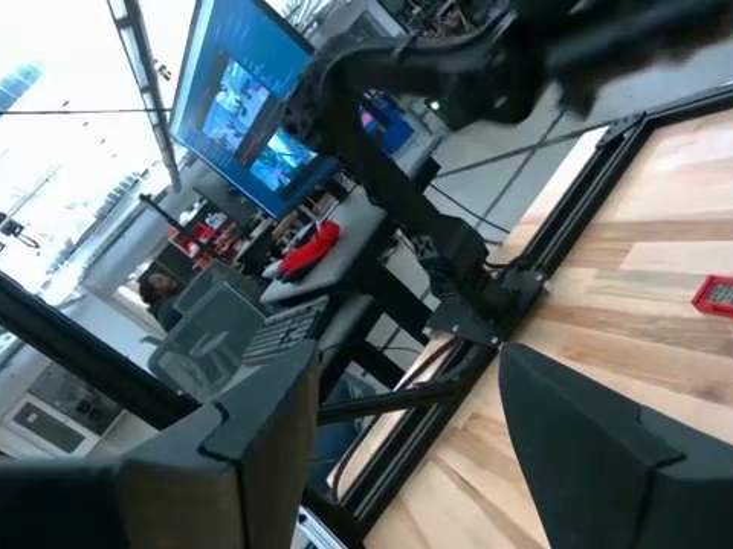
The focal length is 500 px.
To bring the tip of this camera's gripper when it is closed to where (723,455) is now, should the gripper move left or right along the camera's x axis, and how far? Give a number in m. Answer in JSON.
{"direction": "right", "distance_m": 0.034}

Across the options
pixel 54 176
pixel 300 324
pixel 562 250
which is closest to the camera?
pixel 562 250

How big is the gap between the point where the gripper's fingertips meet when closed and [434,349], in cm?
70.7

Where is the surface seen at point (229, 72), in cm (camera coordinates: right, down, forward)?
(-29.5, -43.6, 106.7)

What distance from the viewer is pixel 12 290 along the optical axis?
0.498 metres

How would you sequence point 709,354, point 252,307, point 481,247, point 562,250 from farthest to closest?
point 252,307, point 562,250, point 481,247, point 709,354

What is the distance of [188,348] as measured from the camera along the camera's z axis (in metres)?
1.937

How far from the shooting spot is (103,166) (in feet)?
12.829

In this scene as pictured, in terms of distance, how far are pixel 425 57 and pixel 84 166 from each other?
4176mm

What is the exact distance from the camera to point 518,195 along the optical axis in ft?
10.370

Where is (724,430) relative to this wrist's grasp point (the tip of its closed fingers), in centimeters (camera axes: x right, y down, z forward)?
(26.7, 10.2, 27.3)

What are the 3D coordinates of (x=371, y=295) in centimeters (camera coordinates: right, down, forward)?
(1.1, 4.5, 107.9)

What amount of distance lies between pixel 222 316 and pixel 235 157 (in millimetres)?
798

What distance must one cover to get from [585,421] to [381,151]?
21.34 inches

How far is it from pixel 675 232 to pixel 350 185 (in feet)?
3.758

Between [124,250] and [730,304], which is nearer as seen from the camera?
[730,304]

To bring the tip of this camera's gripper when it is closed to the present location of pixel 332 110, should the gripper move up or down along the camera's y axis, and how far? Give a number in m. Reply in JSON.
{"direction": "up", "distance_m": 0.197}

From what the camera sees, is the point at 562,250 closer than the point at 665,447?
No

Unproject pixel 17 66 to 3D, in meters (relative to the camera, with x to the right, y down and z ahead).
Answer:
(-2.380, -1.422, 3.349)

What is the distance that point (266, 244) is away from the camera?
11.500ft

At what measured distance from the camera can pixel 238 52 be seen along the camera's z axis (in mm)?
998

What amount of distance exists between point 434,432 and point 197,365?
148.8cm

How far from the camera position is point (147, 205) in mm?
4080

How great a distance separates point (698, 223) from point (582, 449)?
592mm

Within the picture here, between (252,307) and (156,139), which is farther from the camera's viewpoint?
(156,139)

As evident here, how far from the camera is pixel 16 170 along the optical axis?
3687 millimetres

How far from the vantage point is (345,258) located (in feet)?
3.615
